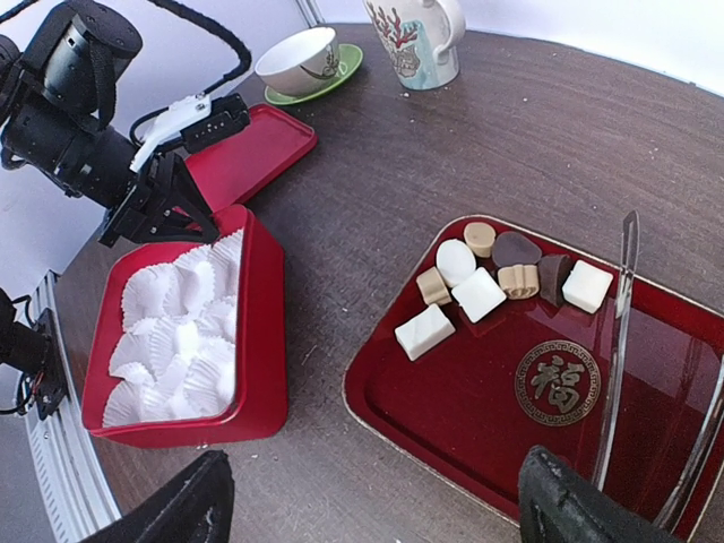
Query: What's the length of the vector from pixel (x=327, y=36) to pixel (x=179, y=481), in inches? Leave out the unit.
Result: 20.6
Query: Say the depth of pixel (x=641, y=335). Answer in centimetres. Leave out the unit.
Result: 20.3
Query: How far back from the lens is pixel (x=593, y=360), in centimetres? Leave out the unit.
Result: 20.8
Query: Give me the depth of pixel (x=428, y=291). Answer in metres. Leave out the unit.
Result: 0.251
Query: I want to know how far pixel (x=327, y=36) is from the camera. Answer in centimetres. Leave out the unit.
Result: 45.0
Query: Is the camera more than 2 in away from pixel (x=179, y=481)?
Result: yep
